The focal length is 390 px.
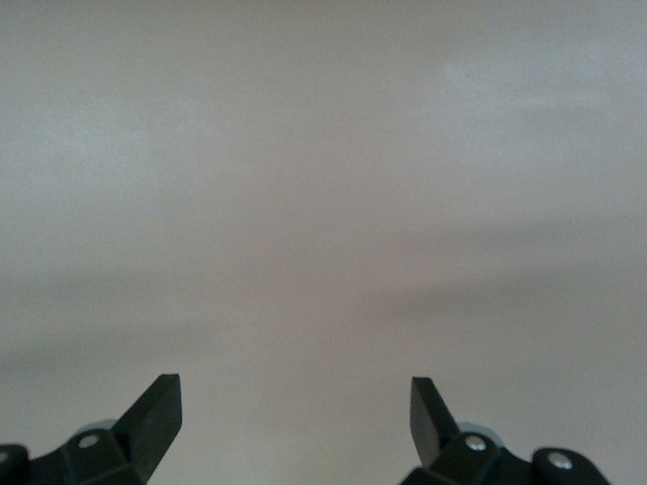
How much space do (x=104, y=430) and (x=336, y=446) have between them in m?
0.46

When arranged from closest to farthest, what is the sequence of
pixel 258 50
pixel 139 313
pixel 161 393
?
pixel 161 393 < pixel 258 50 < pixel 139 313

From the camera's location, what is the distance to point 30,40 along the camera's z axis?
1.423ft

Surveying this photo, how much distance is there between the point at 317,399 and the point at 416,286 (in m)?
0.19

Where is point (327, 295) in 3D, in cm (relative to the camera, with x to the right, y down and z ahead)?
(0.1, 6.4, 48.6)

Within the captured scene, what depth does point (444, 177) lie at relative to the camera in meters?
0.47

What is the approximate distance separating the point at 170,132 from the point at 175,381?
380 millimetres

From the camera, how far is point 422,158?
46.8cm

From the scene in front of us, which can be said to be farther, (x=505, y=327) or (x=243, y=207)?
(x=505, y=327)

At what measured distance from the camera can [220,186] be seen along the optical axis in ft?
1.52

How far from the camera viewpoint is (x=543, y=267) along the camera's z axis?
19.29 inches

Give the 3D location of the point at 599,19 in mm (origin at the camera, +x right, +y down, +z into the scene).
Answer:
(320, -262, 453)

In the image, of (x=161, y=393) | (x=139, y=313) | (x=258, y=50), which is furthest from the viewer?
(x=139, y=313)

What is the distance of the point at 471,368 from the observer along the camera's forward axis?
50.5cm

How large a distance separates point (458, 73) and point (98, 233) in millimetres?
468

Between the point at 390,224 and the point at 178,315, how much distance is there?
285 mm

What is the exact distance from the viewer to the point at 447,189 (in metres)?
0.47

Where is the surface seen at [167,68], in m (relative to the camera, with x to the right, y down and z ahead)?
(-0.181, -0.201, 0.443)

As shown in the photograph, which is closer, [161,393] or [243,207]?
[161,393]

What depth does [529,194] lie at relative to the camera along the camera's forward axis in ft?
1.57

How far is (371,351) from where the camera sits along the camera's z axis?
1.633 feet

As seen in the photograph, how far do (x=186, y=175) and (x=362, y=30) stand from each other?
0.26 meters

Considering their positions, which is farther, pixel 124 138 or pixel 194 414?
pixel 194 414
